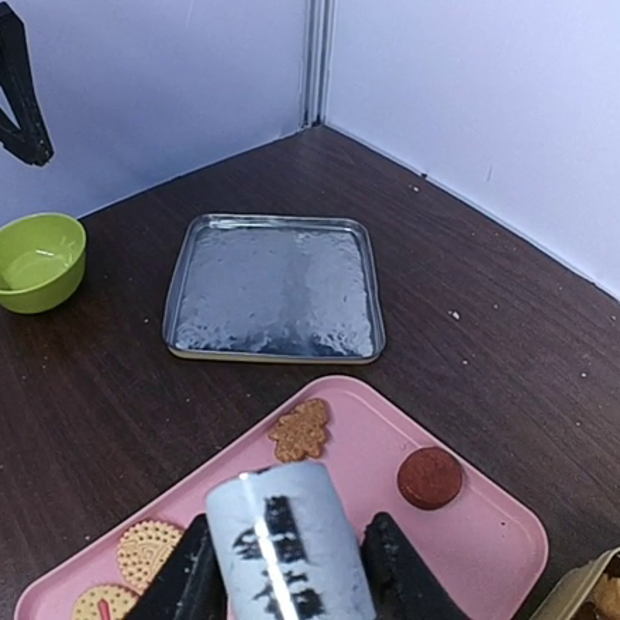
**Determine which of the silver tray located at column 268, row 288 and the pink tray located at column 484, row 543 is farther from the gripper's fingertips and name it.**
The silver tray

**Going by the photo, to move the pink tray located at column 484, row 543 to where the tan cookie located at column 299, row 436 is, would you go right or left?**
Left

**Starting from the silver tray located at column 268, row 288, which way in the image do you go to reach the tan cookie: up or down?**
Down

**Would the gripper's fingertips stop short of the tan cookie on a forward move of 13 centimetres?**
Yep

